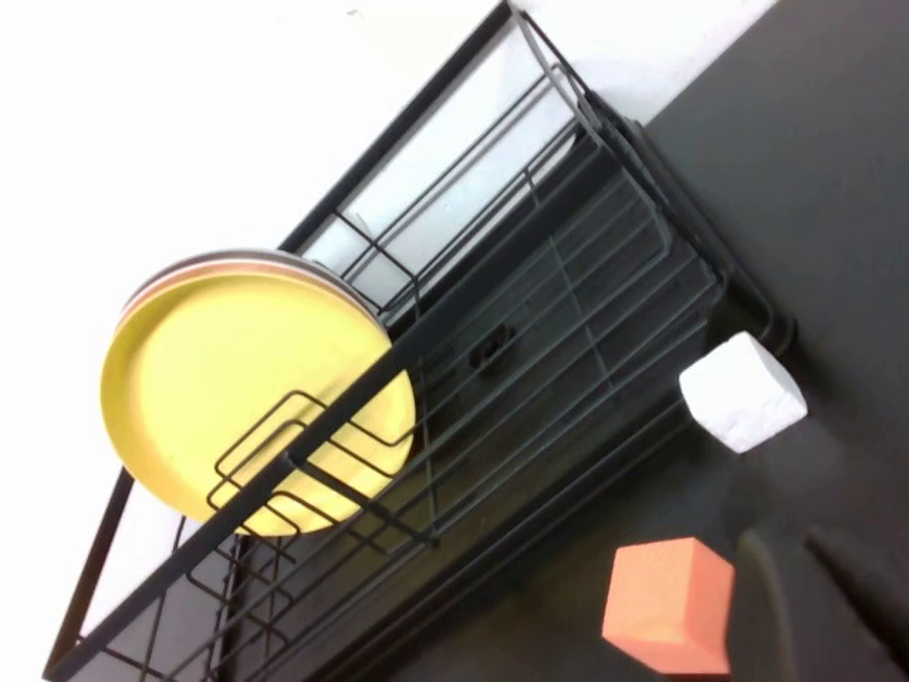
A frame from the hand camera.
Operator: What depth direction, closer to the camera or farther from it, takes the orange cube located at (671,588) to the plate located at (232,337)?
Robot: farther
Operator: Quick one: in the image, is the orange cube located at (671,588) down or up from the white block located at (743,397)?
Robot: down
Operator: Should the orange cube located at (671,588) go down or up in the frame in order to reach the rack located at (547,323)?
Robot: up
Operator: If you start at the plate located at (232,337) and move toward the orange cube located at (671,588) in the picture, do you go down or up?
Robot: down
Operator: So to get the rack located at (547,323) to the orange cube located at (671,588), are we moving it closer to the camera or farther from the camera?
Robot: closer
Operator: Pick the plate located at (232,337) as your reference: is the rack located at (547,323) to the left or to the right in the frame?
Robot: right
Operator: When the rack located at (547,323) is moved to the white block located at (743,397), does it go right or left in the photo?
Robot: right
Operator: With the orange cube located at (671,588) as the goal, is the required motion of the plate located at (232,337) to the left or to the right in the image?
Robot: right
